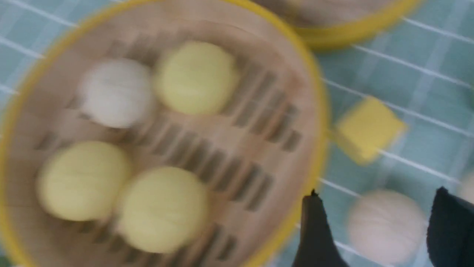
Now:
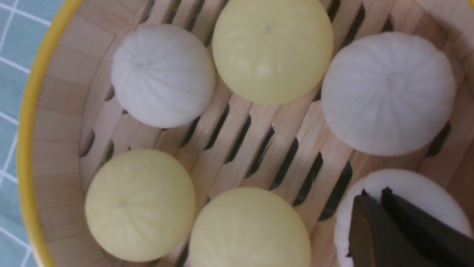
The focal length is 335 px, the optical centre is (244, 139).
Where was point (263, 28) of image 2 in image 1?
[192, 66]
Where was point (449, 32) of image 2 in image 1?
[304, 81]
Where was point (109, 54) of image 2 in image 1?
[78, 75]
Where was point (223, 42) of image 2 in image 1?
[166, 72]
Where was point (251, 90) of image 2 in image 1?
[183, 104]
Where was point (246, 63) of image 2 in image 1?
[180, 87]
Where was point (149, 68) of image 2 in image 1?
[113, 84]
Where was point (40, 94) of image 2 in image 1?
[24, 97]
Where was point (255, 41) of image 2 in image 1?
[187, 73]
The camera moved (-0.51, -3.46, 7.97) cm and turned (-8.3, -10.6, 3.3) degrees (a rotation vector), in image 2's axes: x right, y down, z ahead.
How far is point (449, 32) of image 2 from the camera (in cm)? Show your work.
Same point in image 1: (304, 81)
Lens distortion: small
Without the rotation = (304, 81) rotated by (8.3, 10.6, -3.3) degrees = (369, 19)
Disparity in x = 369 - 449 = -80 px
Pixels from centre = 369 - 244 = 125 px
Depth = (focal length × move right - pixels from centre × move ahead) / disparity = (335 × (-0.51) - 125 × 7.97) / (-80) = (-170.85 - 996.25) / (-80) = -1167.1 / (-80) = 14.6 cm
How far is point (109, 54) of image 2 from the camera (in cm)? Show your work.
Same point in image 1: (78, 75)
Lens distortion: small
Without the rotation = (78, 75) rotated by (8.3, 10.6, -3.3) degrees = (141, 37)
Disparity in x = 141 - 109 = 32 px
Pixels from centre = 141 - 244 = -103 px
Depth = (focal length × move right - pixels from centre × move ahead) / disparity = (335 × (-0.51) - (-103) × 7.97) / 32 = (-170.85 - (-820.91)) / 32 = 650.06 / 32 = 20.3 cm
